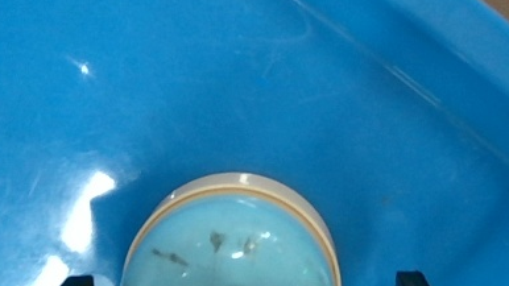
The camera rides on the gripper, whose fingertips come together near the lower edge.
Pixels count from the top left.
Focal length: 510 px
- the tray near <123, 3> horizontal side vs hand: left
